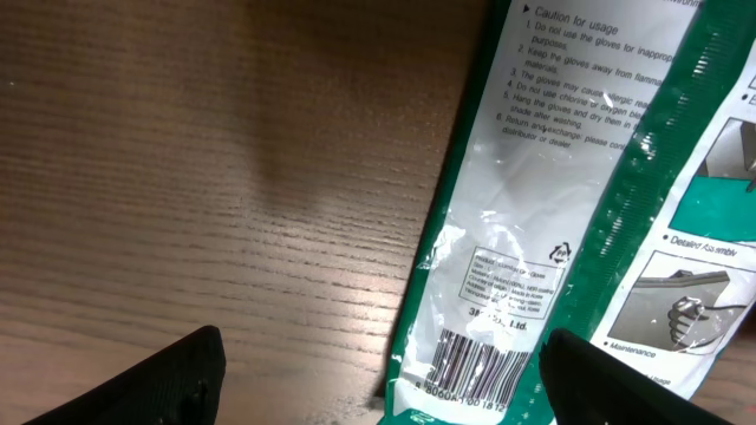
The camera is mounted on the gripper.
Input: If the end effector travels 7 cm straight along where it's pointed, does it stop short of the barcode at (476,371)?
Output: No
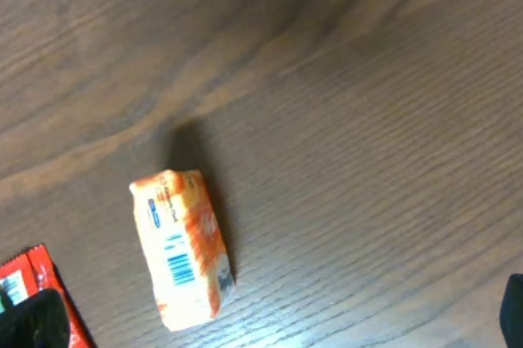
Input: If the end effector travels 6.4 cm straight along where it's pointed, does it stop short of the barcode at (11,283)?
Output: Yes
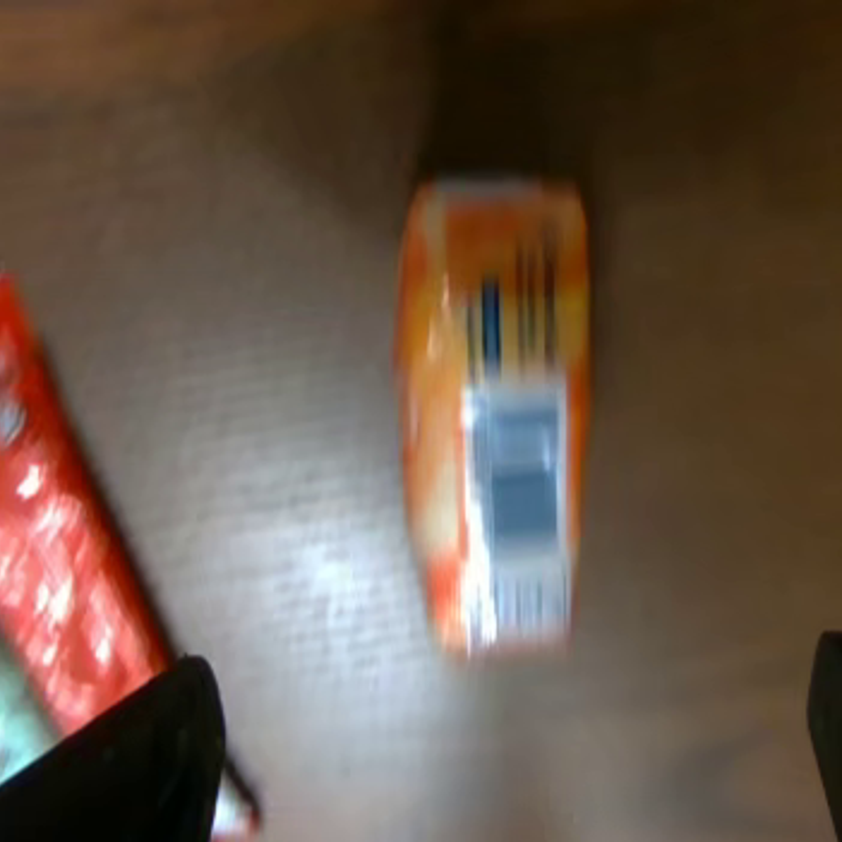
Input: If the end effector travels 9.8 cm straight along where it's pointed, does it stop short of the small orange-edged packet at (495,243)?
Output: No
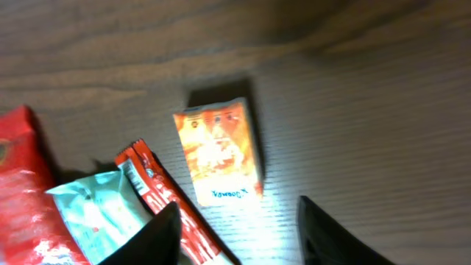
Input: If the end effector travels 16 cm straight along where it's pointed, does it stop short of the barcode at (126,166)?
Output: No
